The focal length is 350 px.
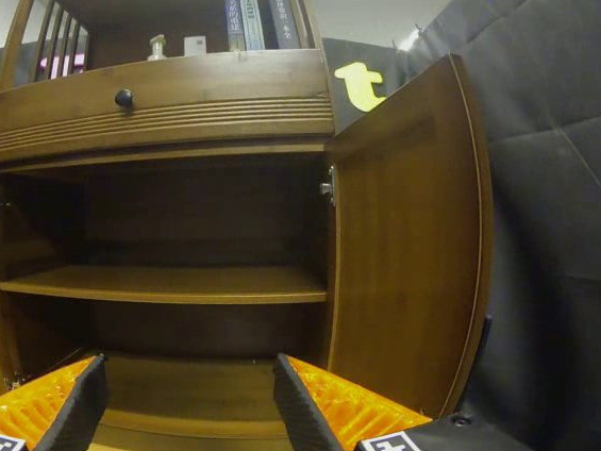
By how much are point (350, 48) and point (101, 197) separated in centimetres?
135.1

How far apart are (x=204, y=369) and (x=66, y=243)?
486 millimetres

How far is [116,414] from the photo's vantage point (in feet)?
1.553

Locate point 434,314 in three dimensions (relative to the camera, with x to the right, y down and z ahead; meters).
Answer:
(0.095, 0.066, 0.214)

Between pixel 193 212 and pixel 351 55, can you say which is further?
pixel 351 55

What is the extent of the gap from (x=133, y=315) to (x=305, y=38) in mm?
829

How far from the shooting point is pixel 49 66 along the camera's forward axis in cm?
54.7

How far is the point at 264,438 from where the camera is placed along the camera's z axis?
491mm

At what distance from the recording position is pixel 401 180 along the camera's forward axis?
264 millimetres

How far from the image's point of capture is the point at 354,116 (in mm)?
1345

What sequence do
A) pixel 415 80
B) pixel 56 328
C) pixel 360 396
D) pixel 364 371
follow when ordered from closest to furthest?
pixel 360 396 → pixel 415 80 → pixel 364 371 → pixel 56 328

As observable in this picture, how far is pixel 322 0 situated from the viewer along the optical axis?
4.503ft

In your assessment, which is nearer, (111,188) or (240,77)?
(240,77)

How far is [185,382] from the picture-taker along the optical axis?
0.664 meters

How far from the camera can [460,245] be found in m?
0.189

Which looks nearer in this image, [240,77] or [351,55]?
[240,77]

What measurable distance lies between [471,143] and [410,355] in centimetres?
17.4

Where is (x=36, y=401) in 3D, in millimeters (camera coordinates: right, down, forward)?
(-85, 74, 78)

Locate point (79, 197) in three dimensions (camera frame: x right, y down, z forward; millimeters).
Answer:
(-530, -79, 698)

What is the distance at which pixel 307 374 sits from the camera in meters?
0.135

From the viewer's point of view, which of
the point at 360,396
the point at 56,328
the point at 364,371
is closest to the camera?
the point at 360,396

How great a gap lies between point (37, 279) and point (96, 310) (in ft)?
1.160

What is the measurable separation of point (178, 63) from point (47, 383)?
47.2 cm
